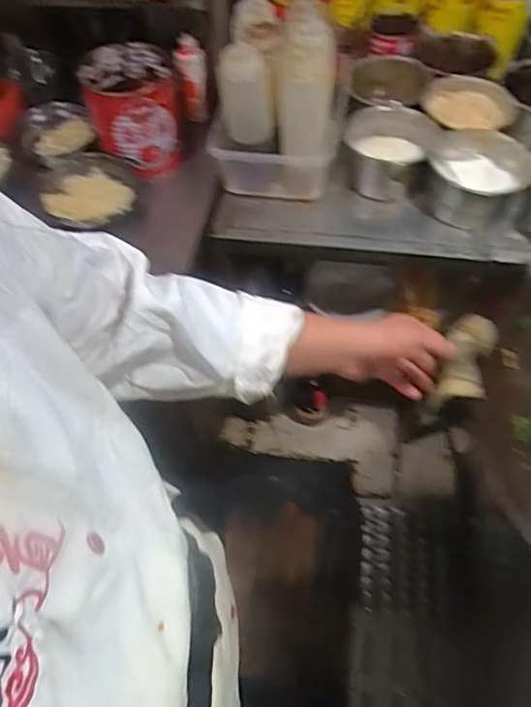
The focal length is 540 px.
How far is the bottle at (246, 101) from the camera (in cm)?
83.0
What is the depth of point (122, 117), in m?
0.898
